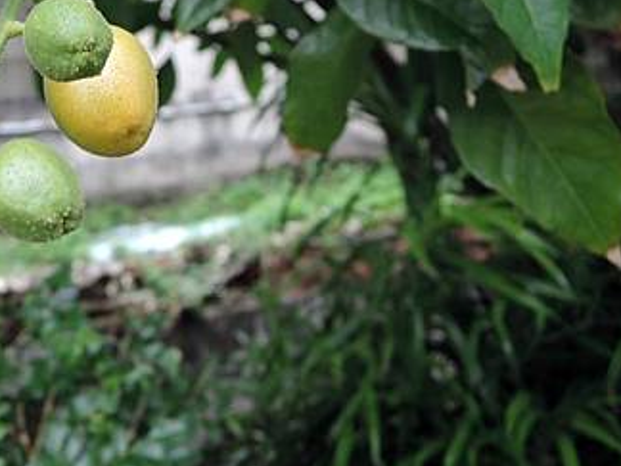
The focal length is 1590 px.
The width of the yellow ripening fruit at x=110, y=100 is 23 mm.
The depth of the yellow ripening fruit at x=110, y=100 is 321 mm.
